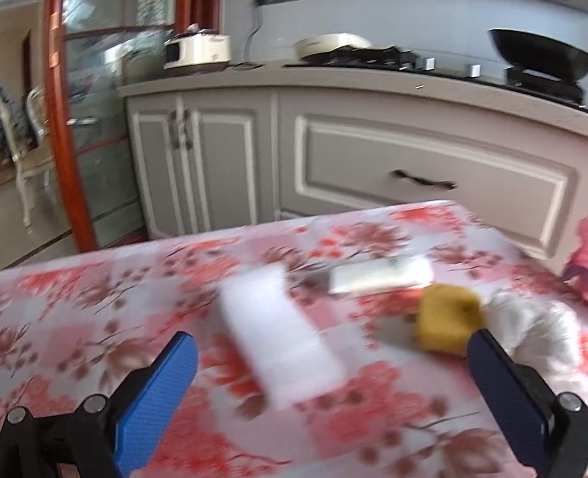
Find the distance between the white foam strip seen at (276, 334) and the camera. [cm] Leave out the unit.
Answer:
21.5
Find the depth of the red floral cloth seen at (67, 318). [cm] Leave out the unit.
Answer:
27.6
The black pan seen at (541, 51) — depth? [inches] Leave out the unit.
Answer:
19.5
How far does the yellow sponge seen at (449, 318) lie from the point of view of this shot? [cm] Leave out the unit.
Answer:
22.9
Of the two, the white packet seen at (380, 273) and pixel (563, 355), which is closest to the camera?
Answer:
pixel (563, 355)
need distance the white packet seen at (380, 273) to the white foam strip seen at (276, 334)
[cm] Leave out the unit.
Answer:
12.4
